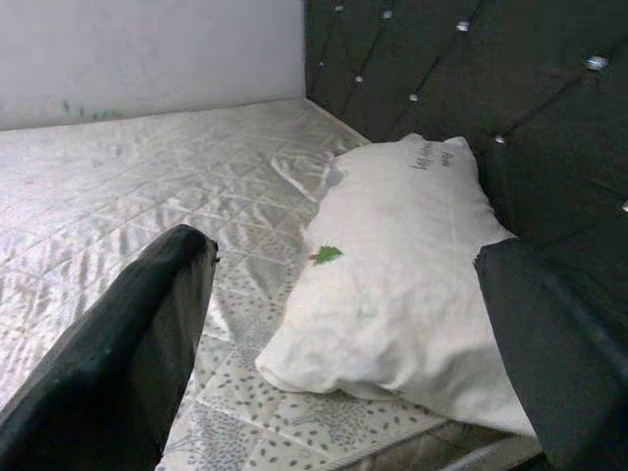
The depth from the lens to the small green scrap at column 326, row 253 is 0.56 m.
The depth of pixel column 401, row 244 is 0.53 m.
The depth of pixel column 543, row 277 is 0.08 m.
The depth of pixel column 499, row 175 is 0.82 m.
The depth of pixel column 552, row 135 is 0.70 m.
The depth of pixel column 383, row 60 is 1.08 m.
